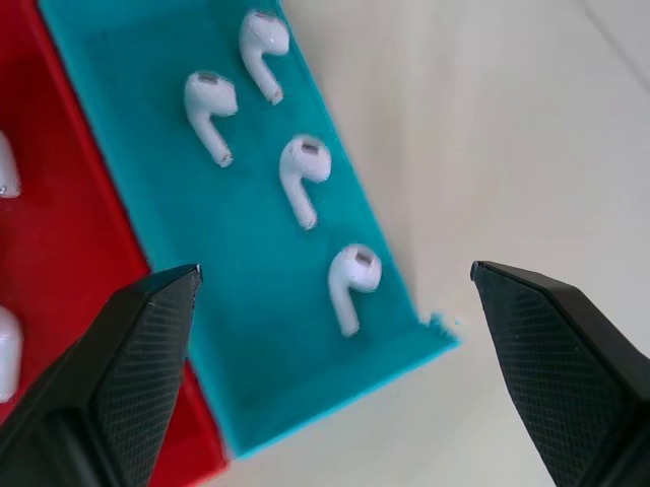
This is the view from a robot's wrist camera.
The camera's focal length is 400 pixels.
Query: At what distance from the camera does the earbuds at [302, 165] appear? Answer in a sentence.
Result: From the viewpoint of this photo, the earbuds at [302, 165] is 6.9 in away.
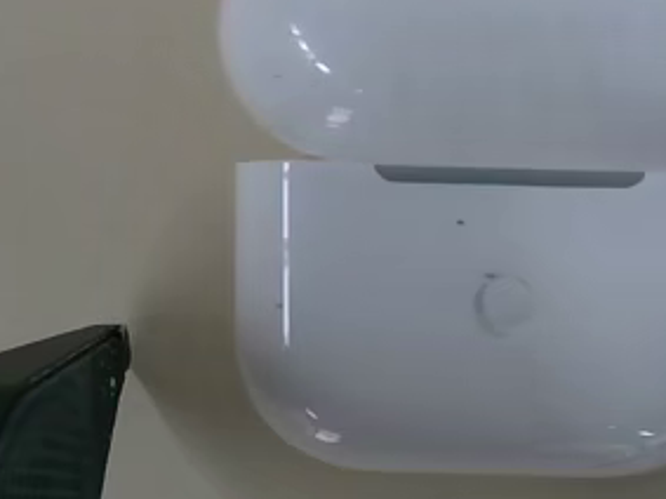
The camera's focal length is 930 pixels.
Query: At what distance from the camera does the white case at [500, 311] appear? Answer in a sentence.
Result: From the viewpoint of this photo, the white case at [500, 311] is 3.3 in away.
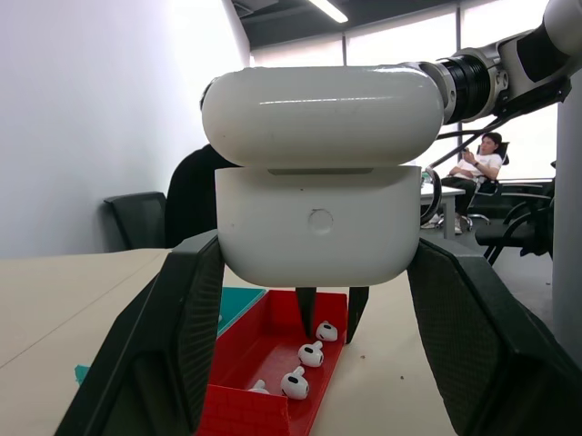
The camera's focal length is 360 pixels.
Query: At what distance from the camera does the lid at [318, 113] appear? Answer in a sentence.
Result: From the viewpoint of this photo, the lid at [318, 113] is 2.8 in away.
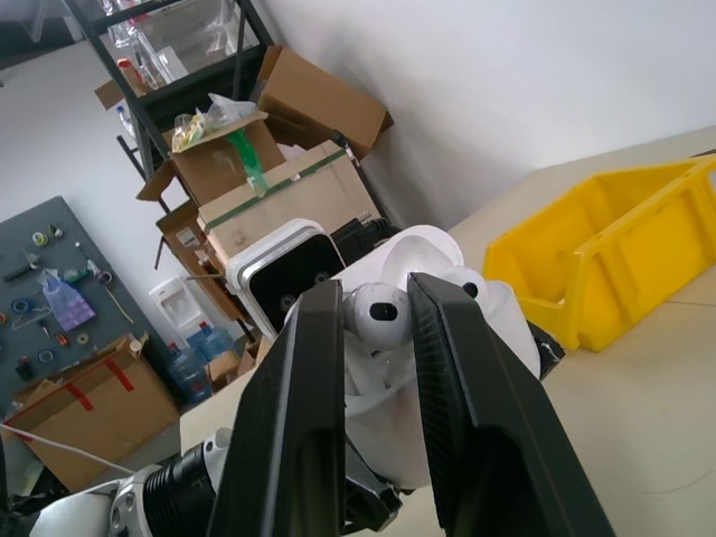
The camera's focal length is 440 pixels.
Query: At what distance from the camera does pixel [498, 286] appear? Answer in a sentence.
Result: From the viewpoint of this photo, pixel [498, 286] is 4.7 in away.
